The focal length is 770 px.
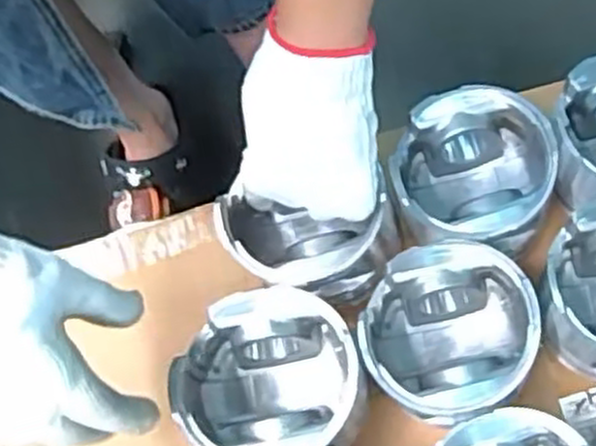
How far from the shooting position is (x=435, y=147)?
21.56 inches

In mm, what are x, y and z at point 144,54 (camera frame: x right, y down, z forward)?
(-178, -208, 1020)

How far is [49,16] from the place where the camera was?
1.978ft

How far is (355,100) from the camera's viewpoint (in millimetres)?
460

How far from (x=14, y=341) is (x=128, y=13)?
0.688 metres

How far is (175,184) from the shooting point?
866mm

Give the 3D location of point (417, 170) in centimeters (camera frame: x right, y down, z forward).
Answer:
(9.0, -3.9, 56.9)

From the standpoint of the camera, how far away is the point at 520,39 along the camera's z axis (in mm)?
2402

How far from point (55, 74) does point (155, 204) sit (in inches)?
8.67

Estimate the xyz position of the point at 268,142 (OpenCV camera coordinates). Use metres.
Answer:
(-0.014, -0.049, 0.488)

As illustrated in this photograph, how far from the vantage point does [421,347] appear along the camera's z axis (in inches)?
20.83

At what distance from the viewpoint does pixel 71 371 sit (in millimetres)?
424

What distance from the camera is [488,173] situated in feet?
1.826

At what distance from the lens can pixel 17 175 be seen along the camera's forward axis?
1085 mm

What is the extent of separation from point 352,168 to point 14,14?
273 mm
